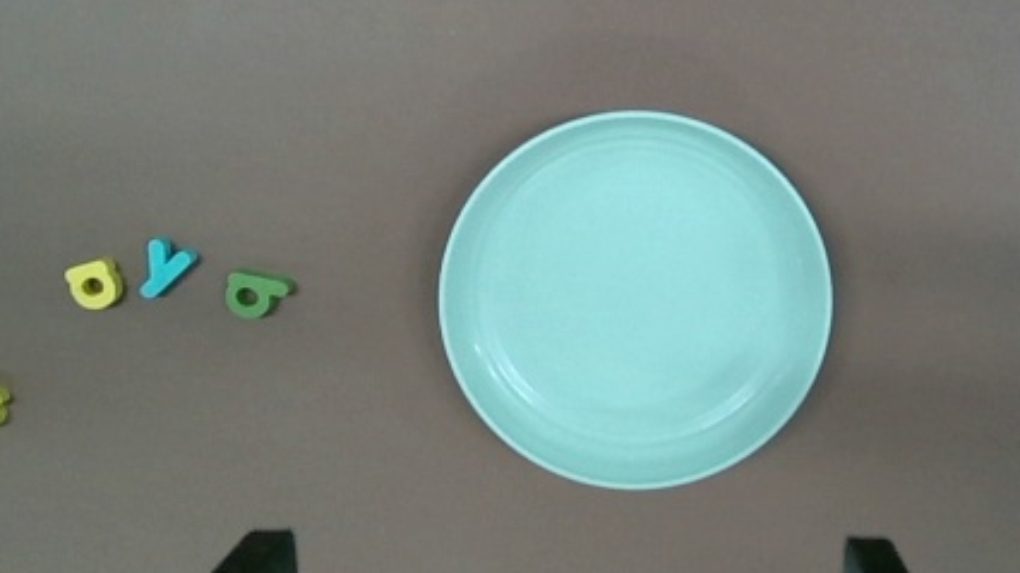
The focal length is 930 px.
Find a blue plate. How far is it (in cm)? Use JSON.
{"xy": [637, 274], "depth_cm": 48.9}
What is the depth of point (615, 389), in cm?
50.2
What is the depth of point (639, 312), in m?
0.493
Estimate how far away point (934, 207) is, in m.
0.482
